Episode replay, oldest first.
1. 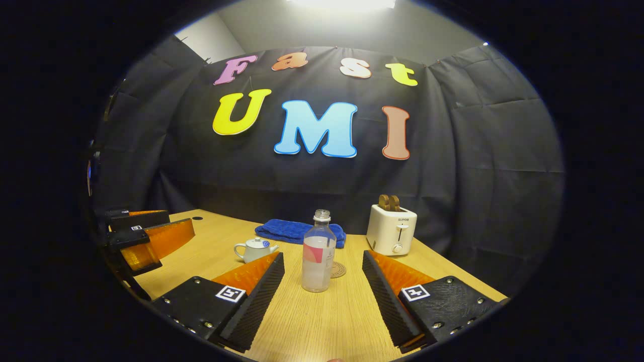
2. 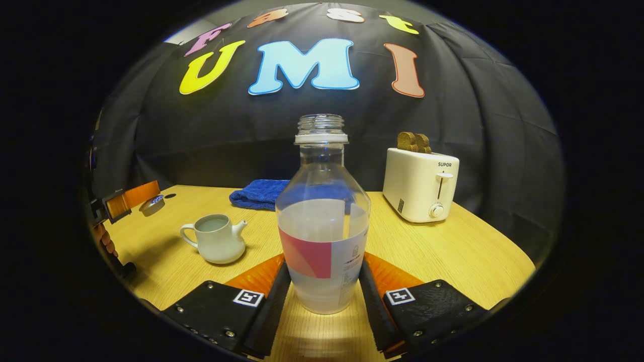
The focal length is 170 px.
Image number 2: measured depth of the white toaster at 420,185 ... 10.4 inches
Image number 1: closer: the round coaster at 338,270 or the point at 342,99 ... The round coaster at 338,270
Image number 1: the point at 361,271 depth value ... 14.0 inches
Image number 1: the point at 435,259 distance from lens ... 14.8 inches
